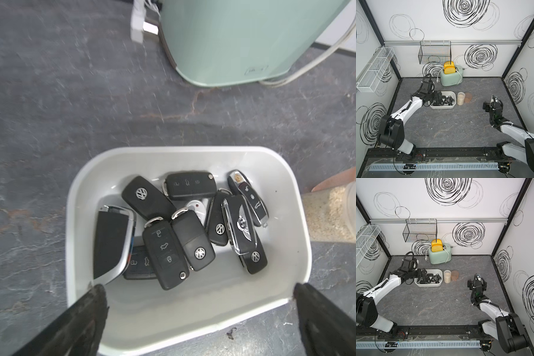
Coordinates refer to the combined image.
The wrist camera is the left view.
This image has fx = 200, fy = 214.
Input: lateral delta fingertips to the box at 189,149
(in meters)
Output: Left by 0.011 m
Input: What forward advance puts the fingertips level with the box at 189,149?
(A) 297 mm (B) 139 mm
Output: B
